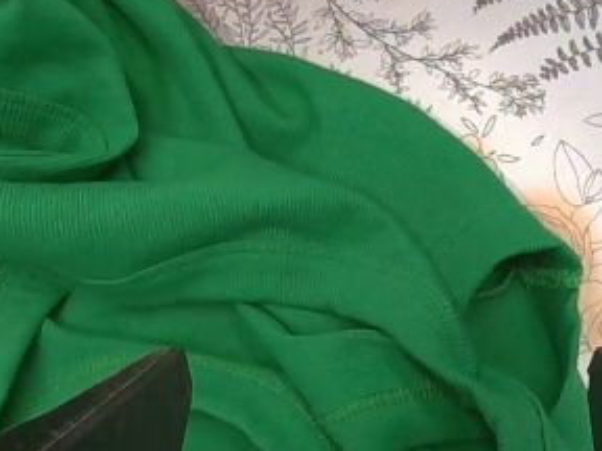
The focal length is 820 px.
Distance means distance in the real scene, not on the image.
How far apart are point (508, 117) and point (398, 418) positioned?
0.122m

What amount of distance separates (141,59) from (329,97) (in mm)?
72

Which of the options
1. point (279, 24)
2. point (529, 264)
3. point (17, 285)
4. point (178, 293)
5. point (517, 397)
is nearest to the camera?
point (517, 397)

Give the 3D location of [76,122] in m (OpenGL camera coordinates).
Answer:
(-0.079, 0.037, -0.306)

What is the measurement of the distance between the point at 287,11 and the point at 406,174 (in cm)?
9.7

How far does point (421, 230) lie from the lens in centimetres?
27.9

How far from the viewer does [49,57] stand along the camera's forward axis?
0.953 ft

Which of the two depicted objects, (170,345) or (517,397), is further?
(170,345)

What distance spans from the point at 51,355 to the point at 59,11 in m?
0.119

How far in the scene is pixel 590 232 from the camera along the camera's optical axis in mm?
284

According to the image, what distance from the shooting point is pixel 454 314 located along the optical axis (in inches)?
10.09

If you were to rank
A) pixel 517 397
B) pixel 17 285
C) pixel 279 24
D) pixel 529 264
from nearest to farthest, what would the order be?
pixel 517 397, pixel 529 264, pixel 17 285, pixel 279 24

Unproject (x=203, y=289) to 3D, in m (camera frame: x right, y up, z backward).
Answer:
(-0.033, -0.022, -0.288)

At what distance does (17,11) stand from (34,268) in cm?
8.7

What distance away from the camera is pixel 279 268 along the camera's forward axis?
0.282 m

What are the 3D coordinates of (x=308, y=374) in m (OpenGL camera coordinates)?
(0.003, -0.049, -0.266)

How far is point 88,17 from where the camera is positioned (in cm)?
30.5

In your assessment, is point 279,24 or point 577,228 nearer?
point 577,228

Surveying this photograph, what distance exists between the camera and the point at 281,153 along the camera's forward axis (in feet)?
0.994

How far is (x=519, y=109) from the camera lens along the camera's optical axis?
30.3 centimetres

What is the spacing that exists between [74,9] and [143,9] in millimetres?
31

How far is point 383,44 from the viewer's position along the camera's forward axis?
325mm

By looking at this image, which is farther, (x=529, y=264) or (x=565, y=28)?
(x=565, y=28)
